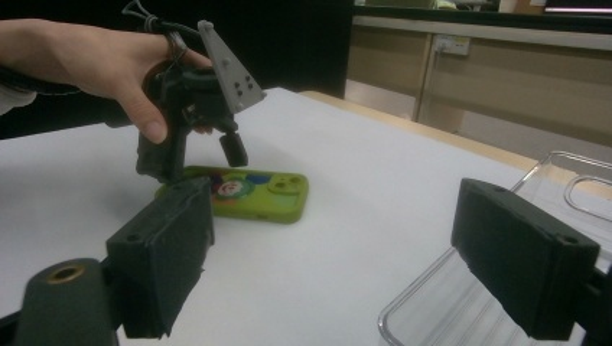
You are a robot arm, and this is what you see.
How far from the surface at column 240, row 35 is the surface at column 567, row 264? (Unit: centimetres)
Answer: 132.0 cm
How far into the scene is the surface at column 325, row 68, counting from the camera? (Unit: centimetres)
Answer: 156.6 cm
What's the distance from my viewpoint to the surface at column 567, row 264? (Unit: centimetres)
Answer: 6.5 cm
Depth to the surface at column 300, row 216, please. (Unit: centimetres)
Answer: 30.5 cm
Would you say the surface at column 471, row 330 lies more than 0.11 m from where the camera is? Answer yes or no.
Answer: yes
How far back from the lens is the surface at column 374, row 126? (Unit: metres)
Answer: 0.517 m
